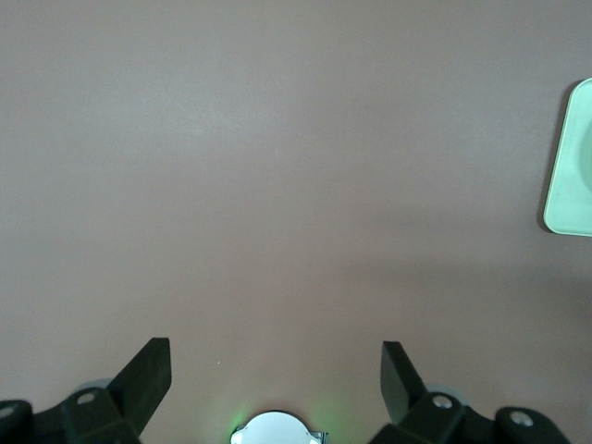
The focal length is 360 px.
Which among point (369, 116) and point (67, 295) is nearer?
point (369, 116)

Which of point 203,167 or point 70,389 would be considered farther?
point 70,389

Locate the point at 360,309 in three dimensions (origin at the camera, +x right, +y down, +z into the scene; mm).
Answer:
(118, 161, 690)

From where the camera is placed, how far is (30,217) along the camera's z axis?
681 millimetres

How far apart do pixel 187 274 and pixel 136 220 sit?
13.9cm

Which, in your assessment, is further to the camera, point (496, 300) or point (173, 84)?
point (496, 300)

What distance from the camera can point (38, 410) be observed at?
0.758 m

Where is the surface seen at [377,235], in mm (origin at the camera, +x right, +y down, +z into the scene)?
(146, 17, 662)

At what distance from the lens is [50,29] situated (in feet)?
2.022

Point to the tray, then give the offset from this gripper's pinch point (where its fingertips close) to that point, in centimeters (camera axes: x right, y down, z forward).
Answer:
(569, 166), offset (48.4, -16.6, 45.8)

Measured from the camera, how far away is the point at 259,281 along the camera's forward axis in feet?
2.256

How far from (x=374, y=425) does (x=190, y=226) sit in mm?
550

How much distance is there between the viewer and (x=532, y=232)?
65.2cm

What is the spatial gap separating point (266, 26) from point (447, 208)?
448 mm

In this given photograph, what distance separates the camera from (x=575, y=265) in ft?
2.166

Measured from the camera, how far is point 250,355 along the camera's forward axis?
0.717 meters

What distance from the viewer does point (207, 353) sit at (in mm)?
720

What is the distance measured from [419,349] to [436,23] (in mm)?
590
